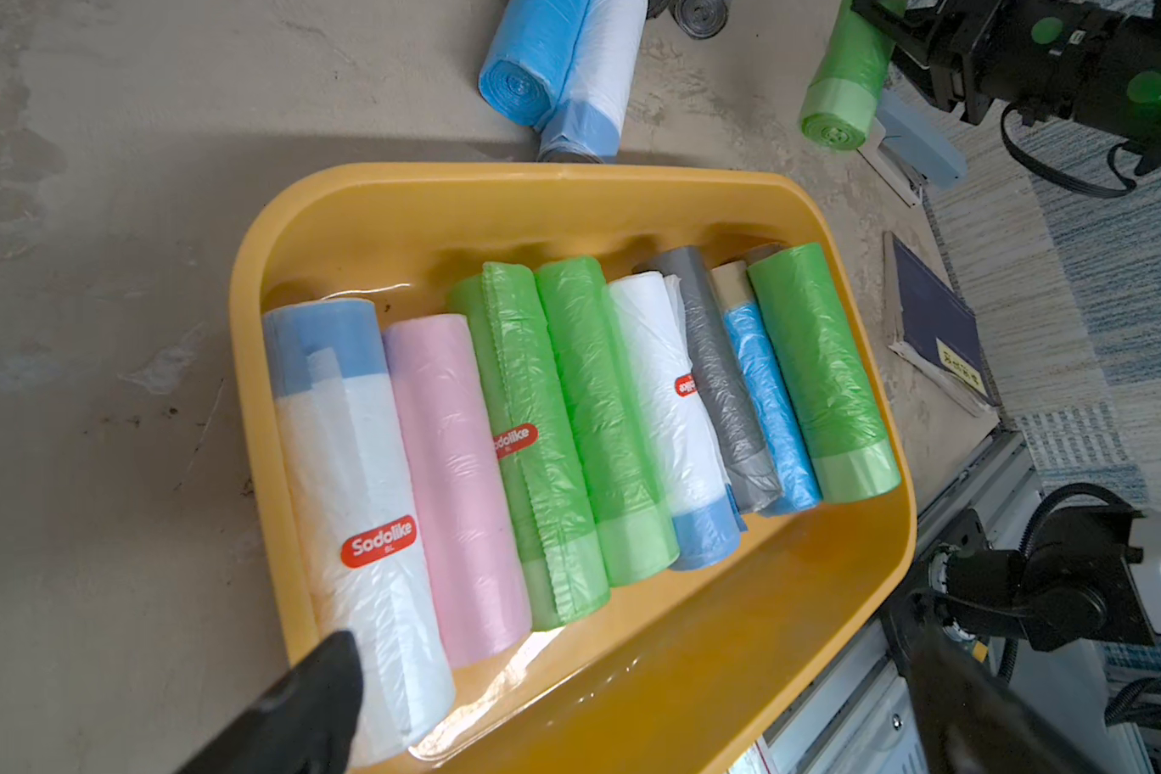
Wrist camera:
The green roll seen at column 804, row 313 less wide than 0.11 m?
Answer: Yes
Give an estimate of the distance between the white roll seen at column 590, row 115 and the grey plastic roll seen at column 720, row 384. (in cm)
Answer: Around 16.0 cm
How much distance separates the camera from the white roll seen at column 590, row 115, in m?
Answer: Around 0.320 m
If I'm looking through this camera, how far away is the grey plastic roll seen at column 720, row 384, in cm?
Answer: Around 32.6 cm
